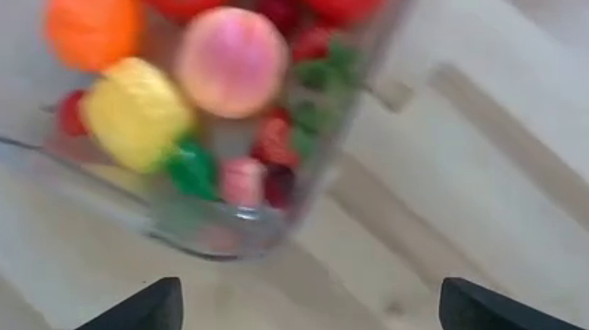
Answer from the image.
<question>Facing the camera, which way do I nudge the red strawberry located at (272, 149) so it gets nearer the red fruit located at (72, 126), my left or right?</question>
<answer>right</answer>
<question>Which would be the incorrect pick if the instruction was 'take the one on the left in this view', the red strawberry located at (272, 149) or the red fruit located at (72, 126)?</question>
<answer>the red strawberry</answer>
